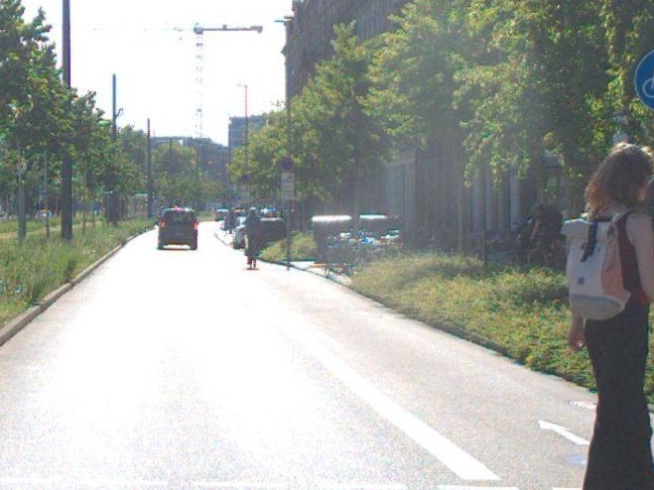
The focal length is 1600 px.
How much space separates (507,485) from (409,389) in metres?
5.63

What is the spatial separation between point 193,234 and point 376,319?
4793 centimetres

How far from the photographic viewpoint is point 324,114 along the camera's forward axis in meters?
55.4

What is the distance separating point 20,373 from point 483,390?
14.7 feet

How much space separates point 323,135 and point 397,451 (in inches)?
1819

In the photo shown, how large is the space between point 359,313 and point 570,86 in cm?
526

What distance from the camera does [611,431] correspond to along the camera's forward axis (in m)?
8.14

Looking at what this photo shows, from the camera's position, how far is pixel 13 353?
17.6m

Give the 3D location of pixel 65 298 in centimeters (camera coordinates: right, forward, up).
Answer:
(-474, 2888, -92)

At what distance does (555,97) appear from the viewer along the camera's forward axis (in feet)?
85.3

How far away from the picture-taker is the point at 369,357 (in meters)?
18.7

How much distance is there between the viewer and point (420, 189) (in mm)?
70893

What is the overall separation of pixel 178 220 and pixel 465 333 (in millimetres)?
51289

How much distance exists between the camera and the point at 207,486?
944 centimetres

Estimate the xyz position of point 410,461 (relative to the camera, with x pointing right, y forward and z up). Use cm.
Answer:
(54, 1058, -135)

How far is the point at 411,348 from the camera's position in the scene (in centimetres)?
2025

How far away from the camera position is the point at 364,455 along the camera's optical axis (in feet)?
35.2

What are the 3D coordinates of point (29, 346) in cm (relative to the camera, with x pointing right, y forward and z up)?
(-346, 1847, -114)
